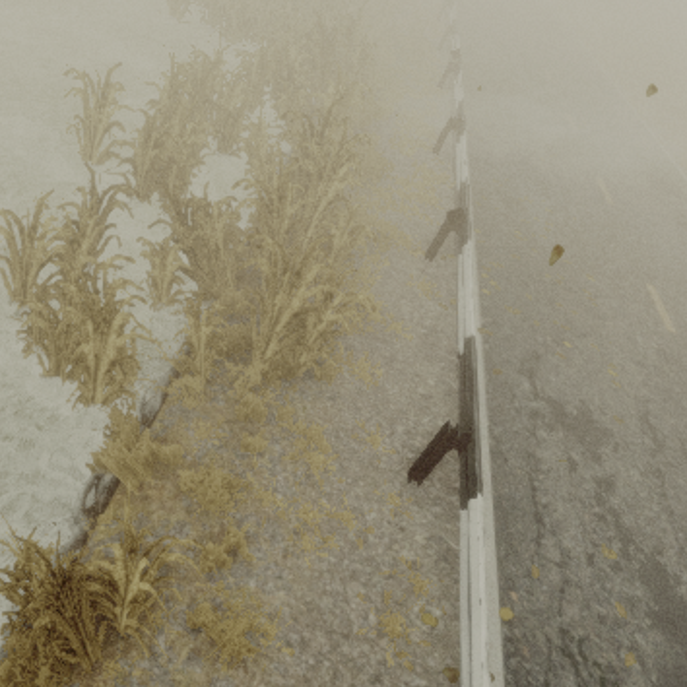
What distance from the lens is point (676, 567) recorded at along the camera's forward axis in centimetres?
754

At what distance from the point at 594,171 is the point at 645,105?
12.5 metres

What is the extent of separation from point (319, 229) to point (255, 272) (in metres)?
1.26

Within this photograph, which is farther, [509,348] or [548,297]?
[548,297]

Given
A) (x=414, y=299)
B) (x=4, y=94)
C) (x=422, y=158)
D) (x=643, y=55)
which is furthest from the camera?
(x=643, y=55)

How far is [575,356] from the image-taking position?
33.3 ft

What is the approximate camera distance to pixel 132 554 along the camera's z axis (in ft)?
13.3

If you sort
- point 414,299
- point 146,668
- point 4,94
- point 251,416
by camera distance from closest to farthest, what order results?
1. point 146,668
2. point 251,416
3. point 414,299
4. point 4,94

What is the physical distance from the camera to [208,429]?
6511mm

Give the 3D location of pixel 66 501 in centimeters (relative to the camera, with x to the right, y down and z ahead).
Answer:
(-274, 156, 577)

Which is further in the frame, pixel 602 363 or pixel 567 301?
pixel 567 301

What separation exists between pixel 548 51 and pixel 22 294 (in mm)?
27426

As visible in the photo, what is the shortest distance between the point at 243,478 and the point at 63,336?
2.40 meters

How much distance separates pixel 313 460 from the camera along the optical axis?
676cm

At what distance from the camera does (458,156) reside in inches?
534

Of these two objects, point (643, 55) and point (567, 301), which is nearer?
point (567, 301)

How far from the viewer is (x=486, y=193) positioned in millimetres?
13938

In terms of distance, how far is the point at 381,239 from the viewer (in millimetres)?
10663

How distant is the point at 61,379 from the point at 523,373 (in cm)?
626

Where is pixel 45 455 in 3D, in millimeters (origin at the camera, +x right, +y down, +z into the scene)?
(-3143, 1173, 6114)

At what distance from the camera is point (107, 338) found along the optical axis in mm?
5904

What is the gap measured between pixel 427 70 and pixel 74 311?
17529 millimetres

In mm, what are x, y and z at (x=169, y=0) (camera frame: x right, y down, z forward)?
(-4850, -9490, 16411)
